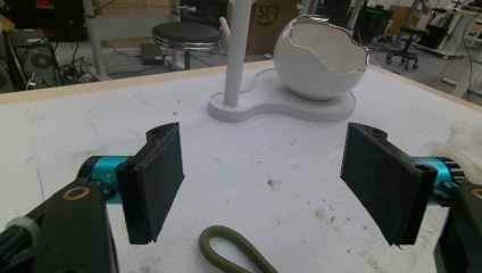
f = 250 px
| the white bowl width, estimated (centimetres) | 12.5 |
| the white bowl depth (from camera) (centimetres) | 31.1 |
